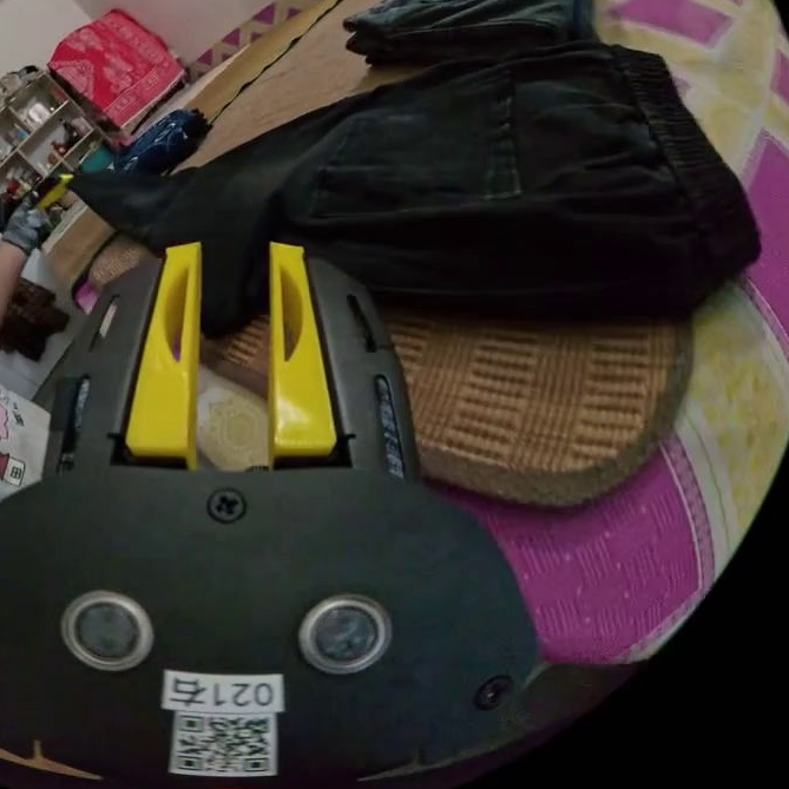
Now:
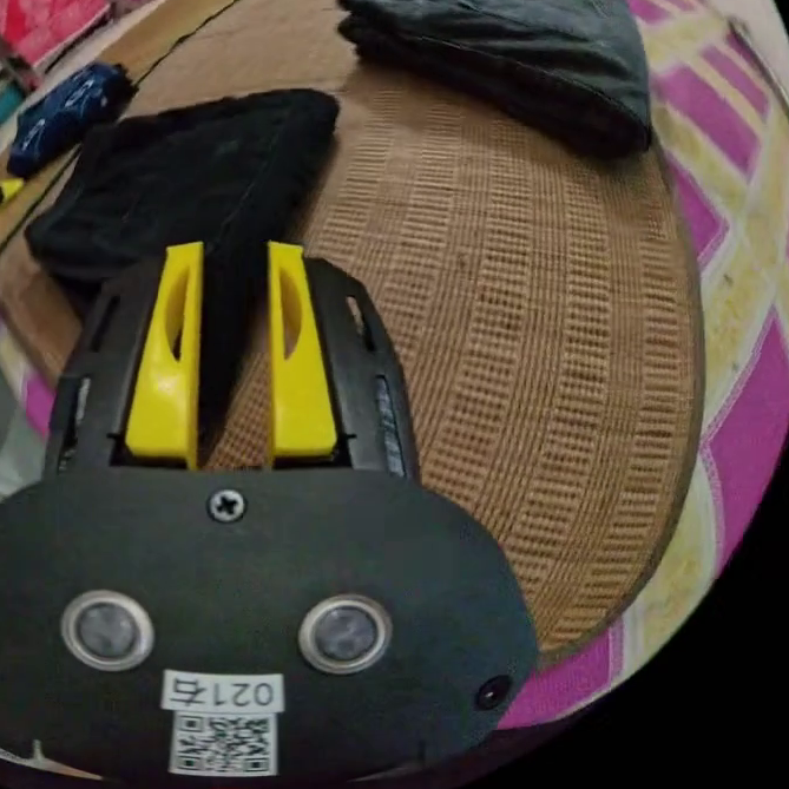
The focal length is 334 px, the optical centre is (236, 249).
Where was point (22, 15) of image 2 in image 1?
[108, 83]
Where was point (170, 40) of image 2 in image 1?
[236, 88]
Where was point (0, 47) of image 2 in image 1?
[90, 112]
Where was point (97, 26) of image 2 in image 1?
[175, 90]
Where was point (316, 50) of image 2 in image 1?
[342, 70]
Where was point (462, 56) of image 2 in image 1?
[427, 38]
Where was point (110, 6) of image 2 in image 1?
[184, 71]
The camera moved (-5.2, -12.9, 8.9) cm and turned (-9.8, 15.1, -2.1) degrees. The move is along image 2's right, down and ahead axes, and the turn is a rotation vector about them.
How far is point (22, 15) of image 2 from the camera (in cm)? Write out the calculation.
In image 1: (108, 83)
Lens distortion: too large to triangulate
Estimated depth: about 179.0 cm
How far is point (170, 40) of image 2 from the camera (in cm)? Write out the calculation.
In image 1: (236, 88)
Lens distortion: too large to triangulate
Estimated depth: about 84.3 cm
